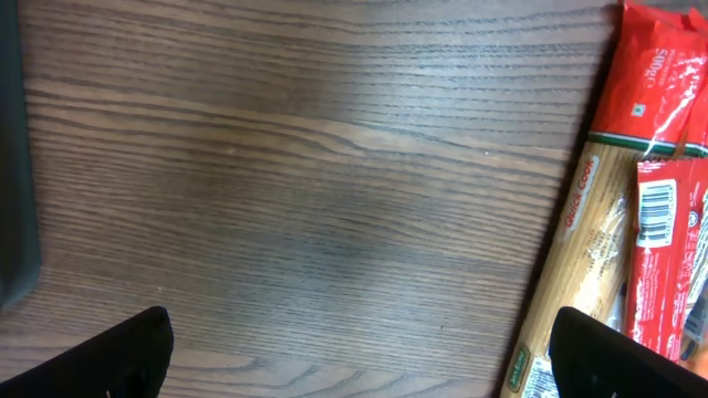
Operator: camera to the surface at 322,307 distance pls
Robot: 23.1 cm from the camera.
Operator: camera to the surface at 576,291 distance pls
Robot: 19.9 cm from the camera.
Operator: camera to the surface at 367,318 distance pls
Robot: 23.4 cm from the camera.
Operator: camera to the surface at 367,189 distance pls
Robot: 21.0 cm from the camera.
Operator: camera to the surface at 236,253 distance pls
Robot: 22.1 cm from the camera.
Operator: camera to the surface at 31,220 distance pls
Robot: 21.1 cm from the camera.
